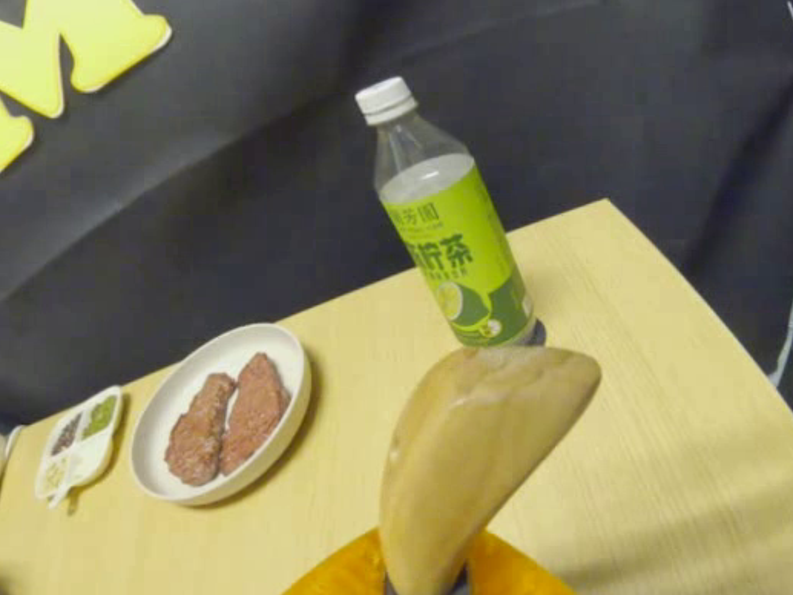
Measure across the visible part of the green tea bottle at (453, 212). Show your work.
Real span ≈ 5.7 cm
Opposite edges: (399, 235), (490, 197)
Apparent span = √((490 − 399)² + (235 − 197)²) = 99 px
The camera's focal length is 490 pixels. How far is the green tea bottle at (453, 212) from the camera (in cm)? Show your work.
Distance = focal length × real span ÷ apparent span = 490 × 5.7 ÷ 99 = 28.2 cm
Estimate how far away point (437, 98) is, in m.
0.505
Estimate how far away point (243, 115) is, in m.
0.502
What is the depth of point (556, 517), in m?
0.234
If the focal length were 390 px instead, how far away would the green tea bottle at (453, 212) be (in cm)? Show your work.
Distance = focal length × real span ÷ apparent span = 390 × 5.7 ÷ 99 = 22.5 cm
